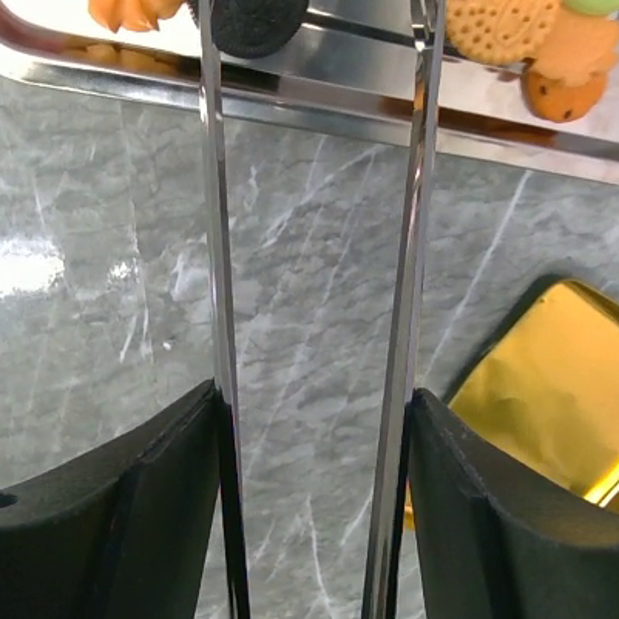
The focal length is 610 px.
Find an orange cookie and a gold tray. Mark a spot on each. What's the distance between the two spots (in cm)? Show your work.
Orange cookie: pixel (502, 5), depth ~ 24.2 cm
Gold tray: pixel (578, 391), depth ~ 37.2 cm
Gap in the image plane ~ 18.8 cm
Depth gap = 37.2 - 24.2 = 13.0 cm
Straight-line distance = sqrt(gap in the image plane**2 + depth gap**2) = sqrt(18.8**2 + 13.0**2) = 22.9 cm
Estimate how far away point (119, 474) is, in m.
0.087
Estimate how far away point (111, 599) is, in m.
0.077
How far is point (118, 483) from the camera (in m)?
0.083
